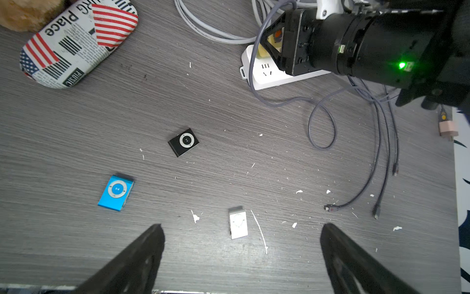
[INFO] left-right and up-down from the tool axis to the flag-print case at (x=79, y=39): Left: 21.1 centimeters, then up: 10.3 centimeters
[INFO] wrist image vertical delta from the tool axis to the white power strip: Up: 5.1 centimeters
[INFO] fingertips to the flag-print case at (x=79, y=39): 30.0 centimeters
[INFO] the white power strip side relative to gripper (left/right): Right
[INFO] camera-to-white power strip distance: 30.3 centimeters
